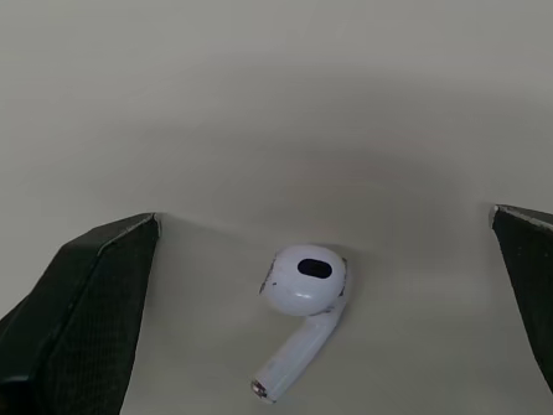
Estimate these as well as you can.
**please estimate depth for the spot at pixel (108, 175)
In centimetres, please. Roughly is fine.**
11cm

**Seen from the camera, which is farther off, the spot at pixel (408, 306) or the spot at pixel (541, 349)?**
the spot at pixel (408, 306)

**what is distance of the spot at pixel (367, 317) to the camera
In centimetres, please. Roughly is fine.**
11cm

**Measure how far the spot at pixel (108, 175) and the spot at pixel (541, 349) are from each other. In centimetres, please. Roughly is fine.**
9cm

